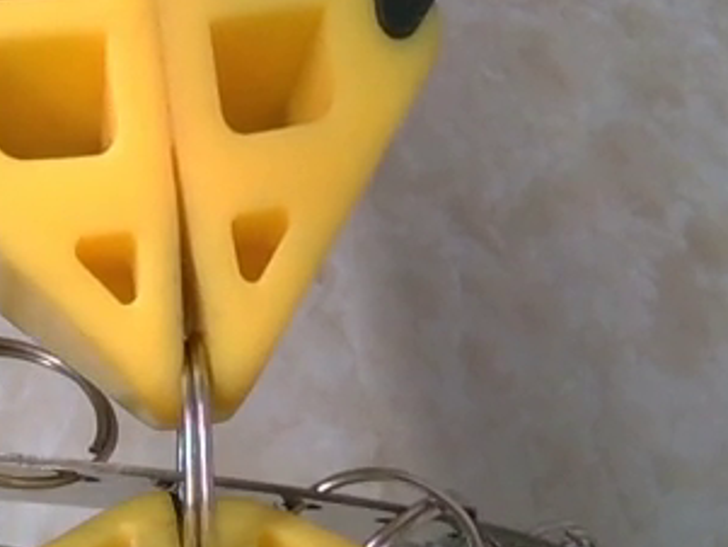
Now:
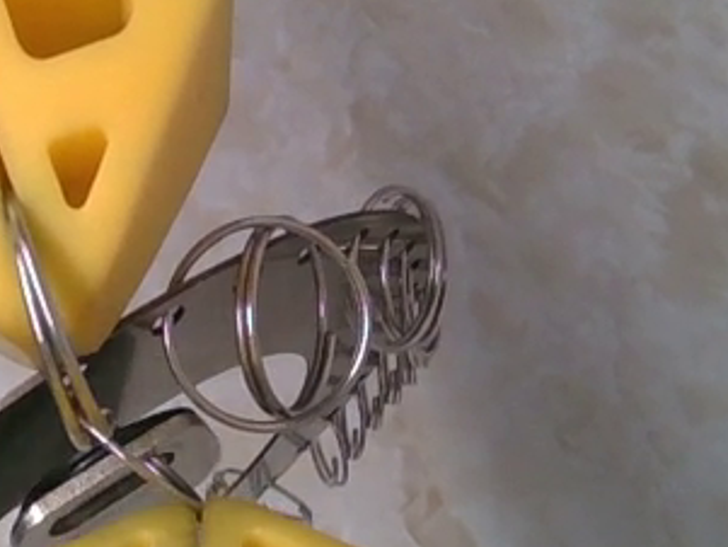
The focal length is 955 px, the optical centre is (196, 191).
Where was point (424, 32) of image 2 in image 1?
[443, 71]
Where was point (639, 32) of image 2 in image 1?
[650, 98]
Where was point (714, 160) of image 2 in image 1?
[708, 235]
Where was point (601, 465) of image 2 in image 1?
[571, 522]
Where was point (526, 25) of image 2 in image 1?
[542, 77]
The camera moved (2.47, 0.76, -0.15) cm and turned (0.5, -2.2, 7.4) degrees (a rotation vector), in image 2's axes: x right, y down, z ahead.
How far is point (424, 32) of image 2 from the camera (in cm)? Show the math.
Same point in image 1: (443, 71)
Lens distortion: small
With the camera's turn undone = (443, 71) rotated by (-0.5, 2.2, -7.4) degrees = (465, 45)
Parallax in x = 465 - 424 = 41 px
Pixels from centre = 465 - 196 = 269 px
Depth = (focal length · move right - pixels from centre · move ahead) / parallax = (955 · 2.47 - 269 · (-0.15)) / 41 = (2358.85 - (-40.35)) / 41 = 2399.2 / 41 = 58.5 cm
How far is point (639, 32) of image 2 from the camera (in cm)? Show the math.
Same point in image 1: (650, 98)
Lens distortion: small
With the camera's turn undone = (650, 98) rotated by (-0.5, 2.2, -7.4) degrees = (680, 44)
Parallax in x = 680 - 639 = 41 px
Pixels from centre = 680 - 196 = 484 px
Depth = (focal length · move right - pixels from centre · move ahead) / parallax = (955 · 2.47 - 484 · (-0.15)) / 41 = (2358.85 - (-72.6)) / 41 = 2431.45 / 41 = 59.3 cm
